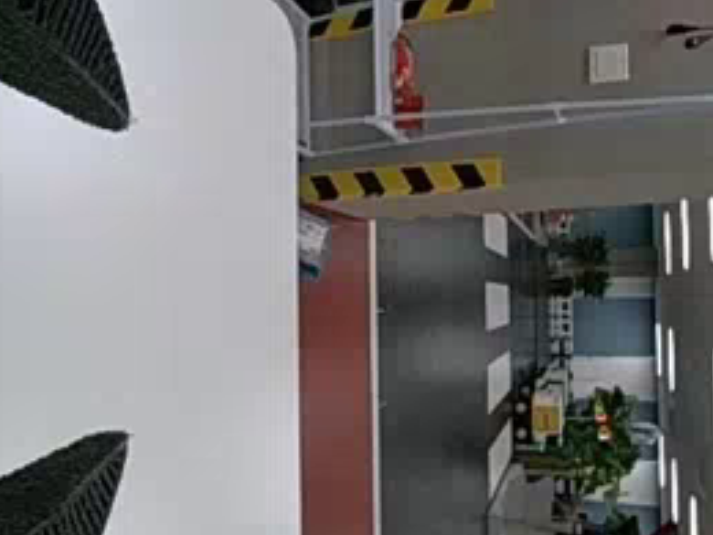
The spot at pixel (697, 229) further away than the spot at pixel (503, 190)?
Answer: yes
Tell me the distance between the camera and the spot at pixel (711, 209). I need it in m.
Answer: ~7.84 m
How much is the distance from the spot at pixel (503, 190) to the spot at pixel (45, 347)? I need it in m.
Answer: ~2.10 m
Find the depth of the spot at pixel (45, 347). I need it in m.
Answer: ~0.33 m
